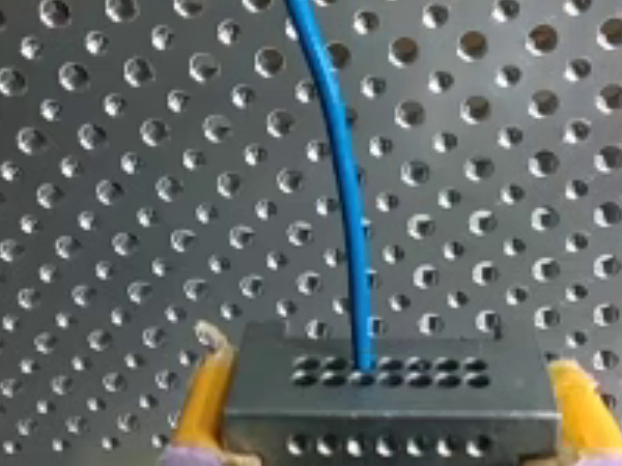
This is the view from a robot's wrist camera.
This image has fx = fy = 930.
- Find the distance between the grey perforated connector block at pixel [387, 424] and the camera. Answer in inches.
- Depth: 4.5 in.
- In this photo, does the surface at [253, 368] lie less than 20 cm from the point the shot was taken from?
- yes
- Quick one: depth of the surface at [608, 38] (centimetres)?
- It's 26.8 cm away.
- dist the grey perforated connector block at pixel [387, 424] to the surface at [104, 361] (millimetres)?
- The distance is about 254 mm.
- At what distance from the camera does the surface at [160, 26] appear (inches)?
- About 11.0 in from the camera.
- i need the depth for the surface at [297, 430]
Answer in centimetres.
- Close to 11.6 cm.
